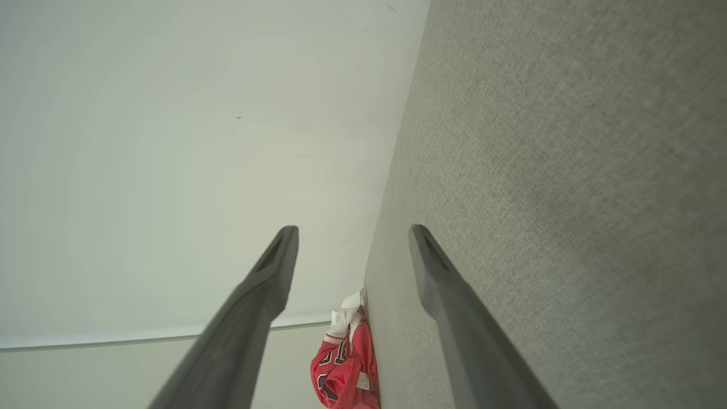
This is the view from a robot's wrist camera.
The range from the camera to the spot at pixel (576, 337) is 11 centimetres.
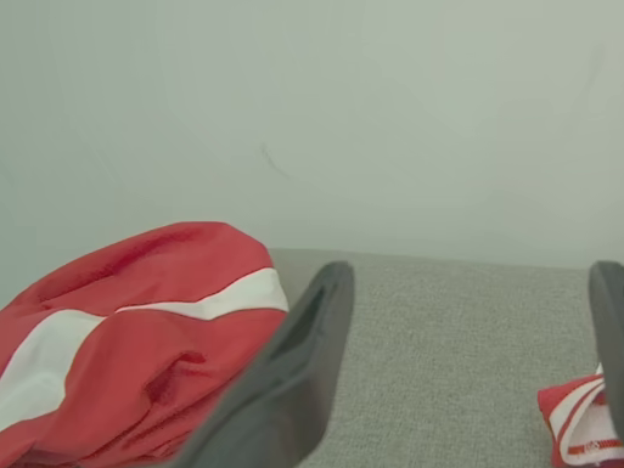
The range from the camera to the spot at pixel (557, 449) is 22 centimetres.
